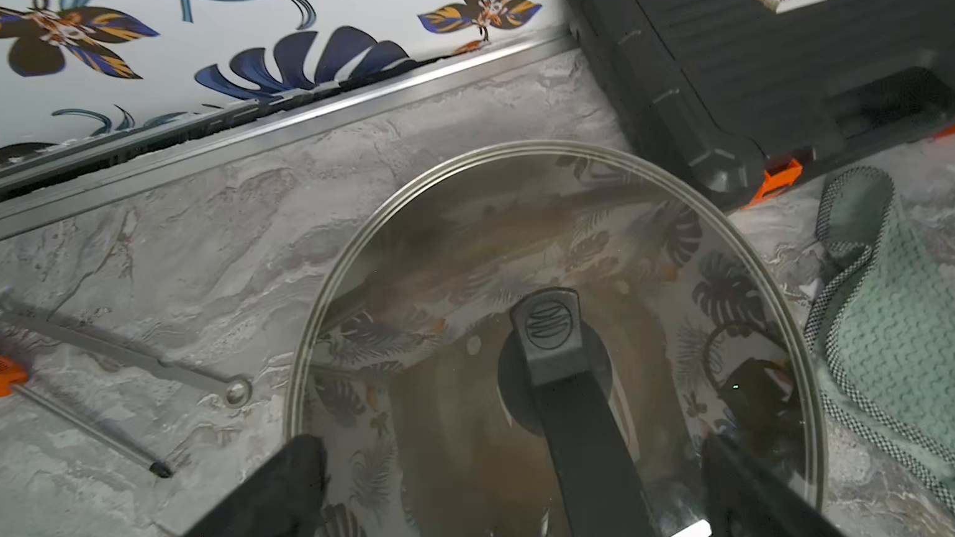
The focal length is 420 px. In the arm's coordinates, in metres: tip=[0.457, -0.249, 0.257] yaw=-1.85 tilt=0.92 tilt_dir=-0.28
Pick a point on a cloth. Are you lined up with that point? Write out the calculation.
Cloth: pixel (913, 388)
Where the gripper would land, going straight down: (513, 446)
Error right in the image ≈ 0.306 m
Error up in the image ≈ 0.037 m
Image right, in the arm's axes = (cos(yaw), sin(yaw)) = (cos(-1.85), sin(-1.85)) = (-0.276, -0.961)
Image up, in the arm's axes = (-sin(yaw), cos(yaw)) = (0.961, -0.276)
Move = error right × image right + error up × image up = 0.306 × (-0.276, -0.961) + 0.037 × (0.961, -0.276) = (-0.049, -0.304) m
New position = tip + move = (0.457, -0.249) + (-0.049, -0.304) = (0.408, -0.553) m
Length of the move = √((-0.049)² + (-0.304)²) = 0.308 m
Lined up (within 0.02 m)? 0.308 ≥ 0.02, so no
